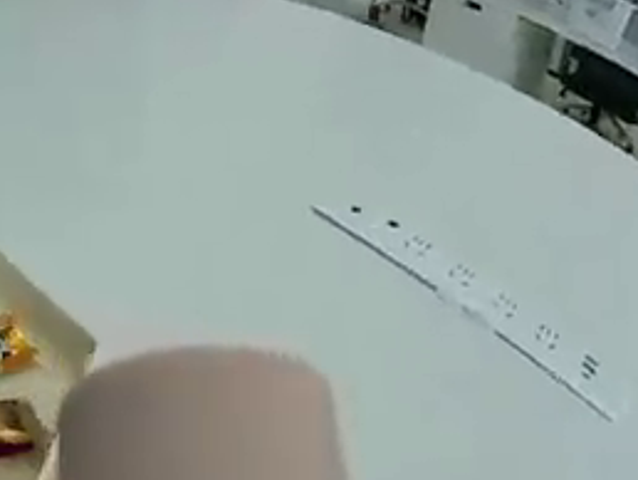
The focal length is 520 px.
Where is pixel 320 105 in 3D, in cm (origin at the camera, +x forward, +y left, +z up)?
(61.9, -0.6, 16.2)

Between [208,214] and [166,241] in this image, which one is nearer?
[166,241]

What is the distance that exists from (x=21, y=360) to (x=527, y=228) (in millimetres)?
451

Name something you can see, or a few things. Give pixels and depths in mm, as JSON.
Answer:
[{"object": "long power strip", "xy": [466, 295], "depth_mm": 390}, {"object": "white bench", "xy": [228, 124], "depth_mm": 536}]

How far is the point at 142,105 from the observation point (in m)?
0.544

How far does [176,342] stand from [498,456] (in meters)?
0.209

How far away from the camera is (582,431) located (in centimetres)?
31.0

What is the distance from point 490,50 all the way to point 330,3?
1448 millimetres

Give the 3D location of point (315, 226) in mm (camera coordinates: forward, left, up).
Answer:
(421, 3, 11)

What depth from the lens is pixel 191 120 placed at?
53.1 cm

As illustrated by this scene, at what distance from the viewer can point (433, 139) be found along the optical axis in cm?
60.2

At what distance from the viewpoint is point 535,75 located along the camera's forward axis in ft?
8.289

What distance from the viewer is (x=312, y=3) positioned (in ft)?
10.007

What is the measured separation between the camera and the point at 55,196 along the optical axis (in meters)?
0.390

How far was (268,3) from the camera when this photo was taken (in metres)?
1.020

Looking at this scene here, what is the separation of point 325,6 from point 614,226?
2.994 m

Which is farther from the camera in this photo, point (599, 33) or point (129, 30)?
point (599, 33)

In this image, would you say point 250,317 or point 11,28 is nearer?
point 250,317
